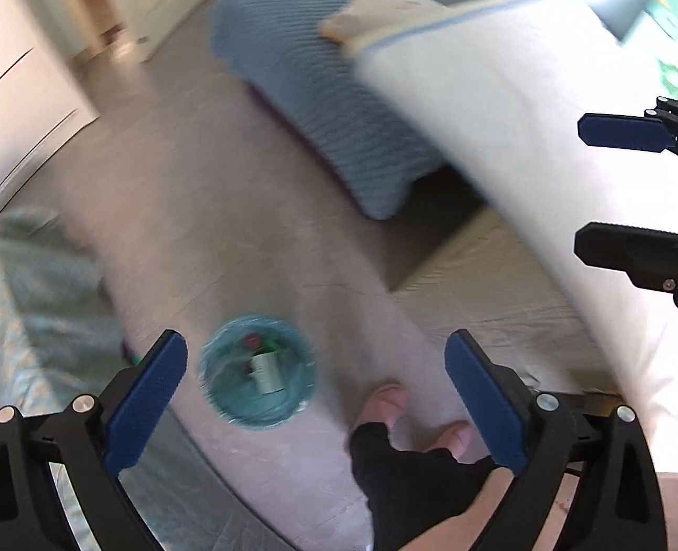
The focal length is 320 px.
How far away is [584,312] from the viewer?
18.3 centimetres

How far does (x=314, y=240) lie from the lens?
887 mm

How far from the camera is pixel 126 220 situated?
33.33 inches

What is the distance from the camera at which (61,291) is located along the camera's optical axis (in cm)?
55.6

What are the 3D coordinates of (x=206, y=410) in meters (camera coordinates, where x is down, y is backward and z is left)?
(0.364, -0.759, 0.342)

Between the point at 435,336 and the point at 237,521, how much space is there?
2.196 ft

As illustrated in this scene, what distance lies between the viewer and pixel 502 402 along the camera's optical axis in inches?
2.75

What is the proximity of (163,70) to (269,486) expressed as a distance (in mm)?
1528

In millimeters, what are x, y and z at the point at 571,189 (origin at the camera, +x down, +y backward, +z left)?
(-61, -198, -180)

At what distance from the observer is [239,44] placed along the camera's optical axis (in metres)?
0.661

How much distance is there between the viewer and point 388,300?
0.868 metres

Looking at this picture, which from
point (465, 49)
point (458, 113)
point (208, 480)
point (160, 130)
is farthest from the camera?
point (160, 130)

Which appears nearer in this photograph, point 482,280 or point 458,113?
point 458,113

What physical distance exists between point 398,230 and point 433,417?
1.764ft

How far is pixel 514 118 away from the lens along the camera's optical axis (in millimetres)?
204

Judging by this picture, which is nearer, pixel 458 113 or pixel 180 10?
pixel 458 113

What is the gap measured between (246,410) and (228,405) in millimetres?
47

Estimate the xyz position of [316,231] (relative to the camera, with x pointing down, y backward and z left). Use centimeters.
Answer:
(-12.1, -89.3, 6.3)

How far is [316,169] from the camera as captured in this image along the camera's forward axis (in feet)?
3.069

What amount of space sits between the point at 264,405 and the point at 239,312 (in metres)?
0.264

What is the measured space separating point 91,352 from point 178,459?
0.316 metres

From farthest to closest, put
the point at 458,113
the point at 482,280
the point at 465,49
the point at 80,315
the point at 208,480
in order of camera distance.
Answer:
the point at 208,480
the point at 80,315
the point at 482,280
the point at 465,49
the point at 458,113

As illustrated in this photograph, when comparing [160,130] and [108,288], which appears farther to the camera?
[160,130]
